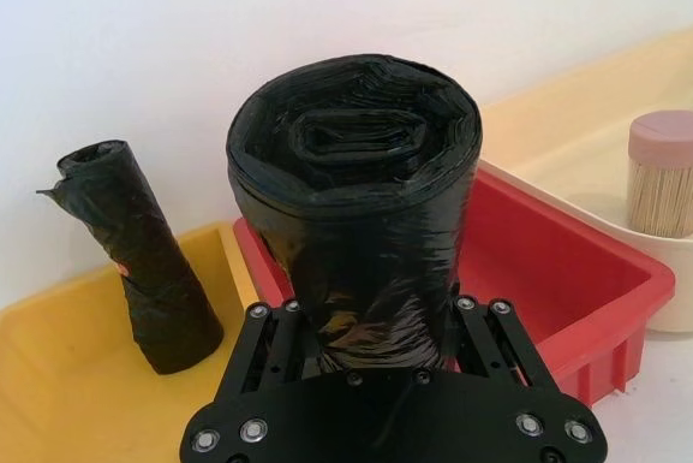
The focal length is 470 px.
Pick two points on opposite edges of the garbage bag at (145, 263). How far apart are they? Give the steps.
Physical size: about 16.7 cm
Edge pixels: (74, 153), (205, 356)
Apparent size = sqrt((205 - 74)^2 + (356 - 153)^2) = 242 px
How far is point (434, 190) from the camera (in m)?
0.091
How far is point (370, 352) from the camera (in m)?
0.130
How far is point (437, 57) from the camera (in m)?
0.419
